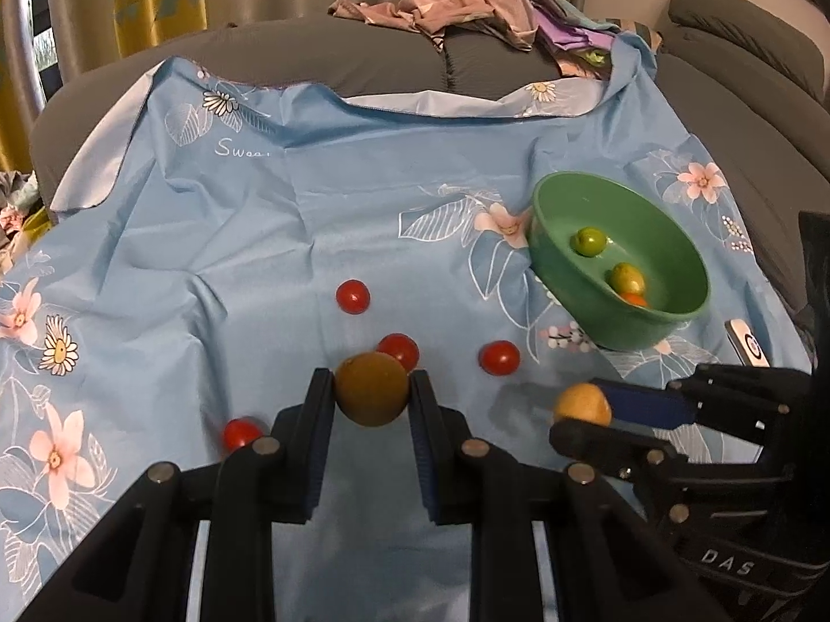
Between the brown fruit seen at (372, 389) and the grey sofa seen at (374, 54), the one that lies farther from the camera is the grey sofa.
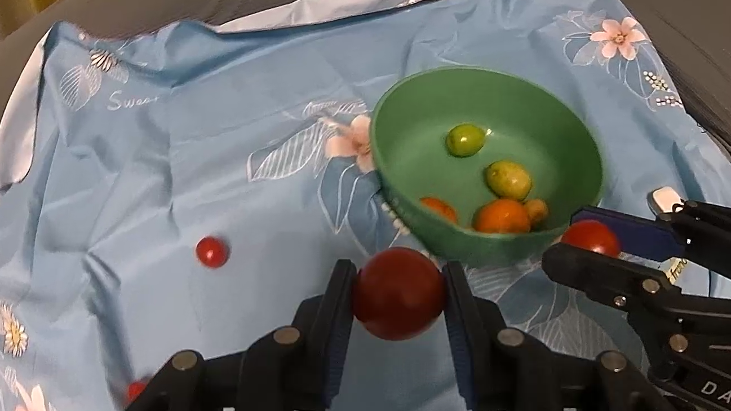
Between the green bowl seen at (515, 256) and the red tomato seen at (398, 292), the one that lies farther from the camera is the green bowl.
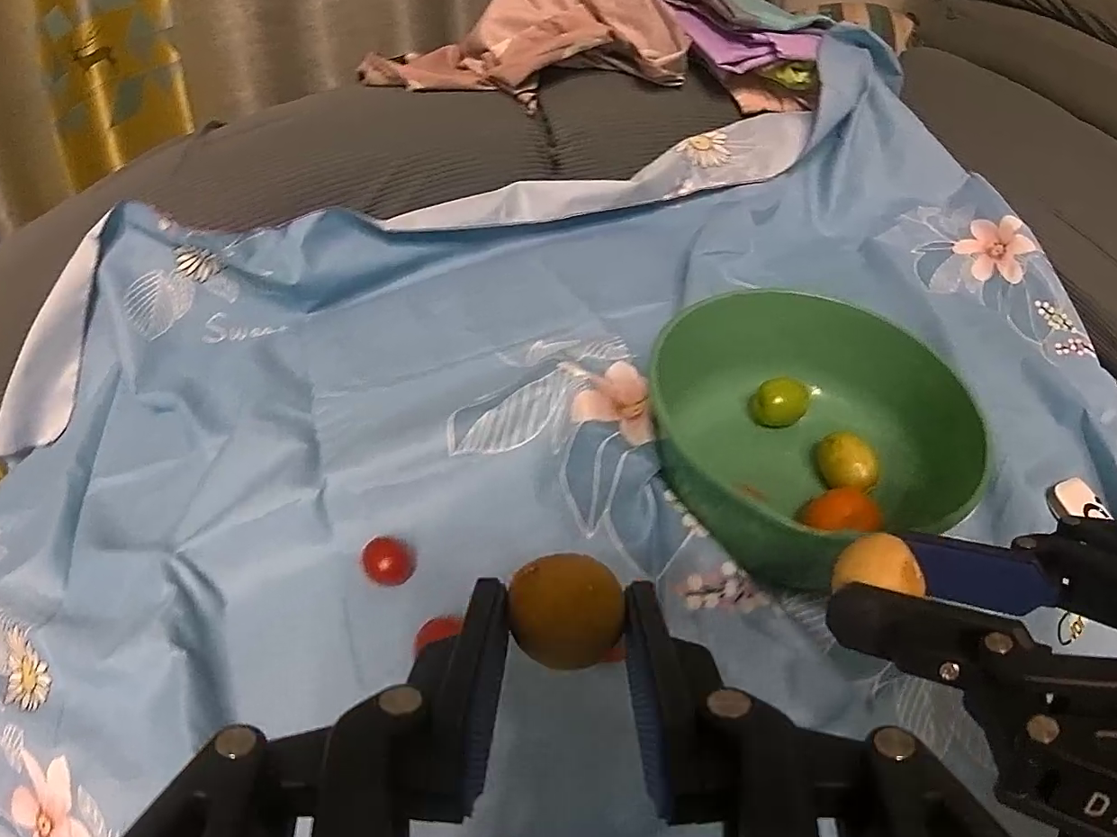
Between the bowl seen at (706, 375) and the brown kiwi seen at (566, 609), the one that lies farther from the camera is the bowl.
